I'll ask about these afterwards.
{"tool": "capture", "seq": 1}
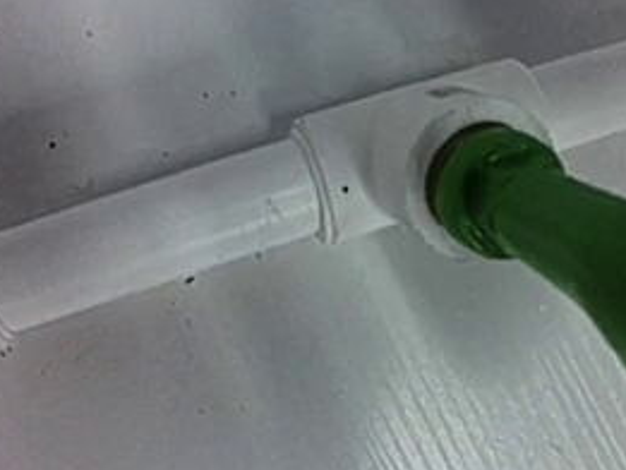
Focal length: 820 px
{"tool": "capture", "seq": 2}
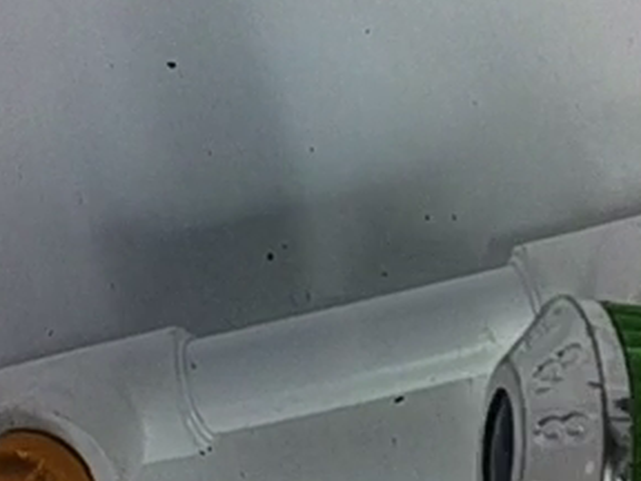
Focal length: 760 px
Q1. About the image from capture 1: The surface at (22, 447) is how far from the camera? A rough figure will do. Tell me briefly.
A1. The camera sees the surface at (22, 447) at a depth of 216 millimetres.

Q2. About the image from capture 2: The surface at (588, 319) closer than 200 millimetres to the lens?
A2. Yes

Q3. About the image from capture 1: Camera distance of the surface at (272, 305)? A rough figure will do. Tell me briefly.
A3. Looking through the camera, the surface at (272, 305) is about 227 millimetres away.

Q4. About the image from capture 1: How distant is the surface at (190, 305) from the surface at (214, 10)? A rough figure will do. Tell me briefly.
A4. The real-world distance between the surface at (214, 10) and the surface at (190, 305) is approximately 84 millimetres.

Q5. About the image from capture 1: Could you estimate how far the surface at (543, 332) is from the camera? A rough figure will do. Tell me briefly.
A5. Seen from the camera, the surface at (543, 332) lies at a depth of 234 millimetres.

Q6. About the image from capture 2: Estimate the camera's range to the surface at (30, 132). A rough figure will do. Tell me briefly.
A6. The distance from the camera to the surface at (30, 132) is 234 millimetres.

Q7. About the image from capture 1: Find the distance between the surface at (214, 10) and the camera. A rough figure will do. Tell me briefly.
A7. Measured from the camera, the surface at (214, 10) is 232 millimetres away.

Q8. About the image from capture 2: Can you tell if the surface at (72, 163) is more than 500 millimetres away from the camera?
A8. No

